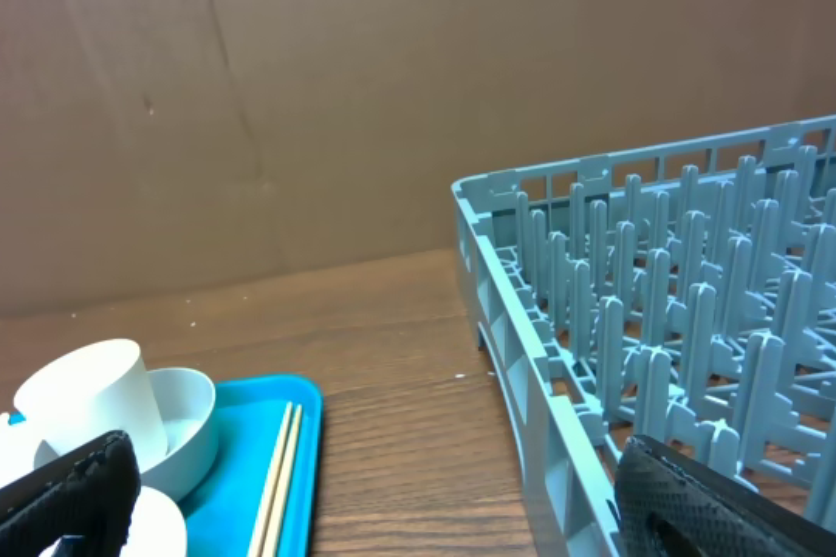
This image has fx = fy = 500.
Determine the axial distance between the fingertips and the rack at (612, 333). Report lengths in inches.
7.0 in.
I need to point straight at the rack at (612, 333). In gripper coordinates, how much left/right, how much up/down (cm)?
13.6 cm to the right / 7.9 cm down.
